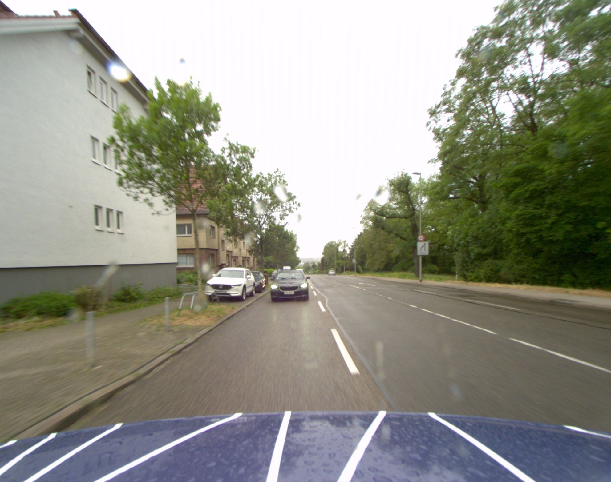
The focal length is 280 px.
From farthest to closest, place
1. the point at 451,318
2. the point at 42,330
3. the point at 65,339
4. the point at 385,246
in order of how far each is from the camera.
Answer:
the point at 385,246 > the point at 451,318 > the point at 42,330 > the point at 65,339

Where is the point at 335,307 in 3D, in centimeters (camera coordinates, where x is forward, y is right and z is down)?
(1179, 125, 283)

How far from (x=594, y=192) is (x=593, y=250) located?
322 cm

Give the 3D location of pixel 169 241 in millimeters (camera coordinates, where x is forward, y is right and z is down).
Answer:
(17075, -8522, 83)

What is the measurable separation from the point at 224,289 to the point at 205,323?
15.8 ft

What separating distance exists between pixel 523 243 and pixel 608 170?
5.03 meters

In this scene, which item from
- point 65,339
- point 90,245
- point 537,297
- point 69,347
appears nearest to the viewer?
point 69,347

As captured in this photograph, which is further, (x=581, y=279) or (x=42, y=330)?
(x=581, y=279)

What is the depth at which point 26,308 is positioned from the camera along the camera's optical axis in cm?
709

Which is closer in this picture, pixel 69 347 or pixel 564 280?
pixel 69 347

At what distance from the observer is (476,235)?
2320 cm

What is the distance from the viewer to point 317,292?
18.8 meters

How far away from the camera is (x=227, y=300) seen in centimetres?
1450

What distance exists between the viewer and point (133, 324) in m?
7.83

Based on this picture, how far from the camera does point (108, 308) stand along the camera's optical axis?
9.79m

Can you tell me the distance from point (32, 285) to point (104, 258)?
3.31 m

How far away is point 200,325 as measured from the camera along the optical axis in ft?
25.6

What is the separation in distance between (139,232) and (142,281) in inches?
97.7

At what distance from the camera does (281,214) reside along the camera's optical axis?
2341 cm

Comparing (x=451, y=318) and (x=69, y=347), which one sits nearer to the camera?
(x=69, y=347)

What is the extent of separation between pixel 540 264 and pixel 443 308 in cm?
1402

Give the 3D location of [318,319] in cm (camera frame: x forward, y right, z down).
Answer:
(906, 41, 259)

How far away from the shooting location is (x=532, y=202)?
1713 centimetres
